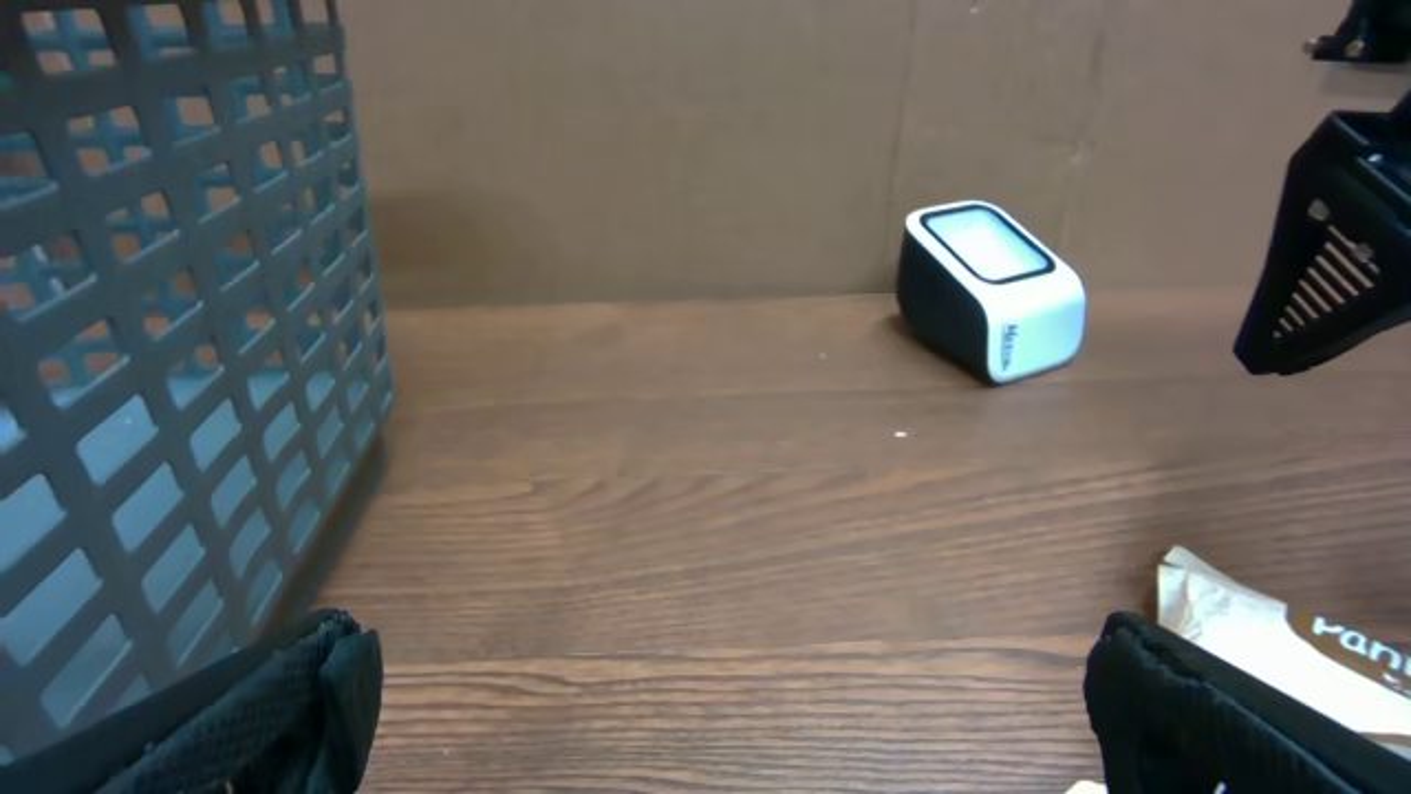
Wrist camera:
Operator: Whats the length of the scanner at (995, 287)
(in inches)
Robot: 5.7
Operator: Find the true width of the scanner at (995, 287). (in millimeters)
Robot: 102
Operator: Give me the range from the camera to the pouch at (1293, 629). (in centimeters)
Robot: 26.1
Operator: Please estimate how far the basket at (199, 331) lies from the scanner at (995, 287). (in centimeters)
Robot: 42.4
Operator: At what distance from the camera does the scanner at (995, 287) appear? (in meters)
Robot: 0.462
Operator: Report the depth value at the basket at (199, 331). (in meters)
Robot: 0.217
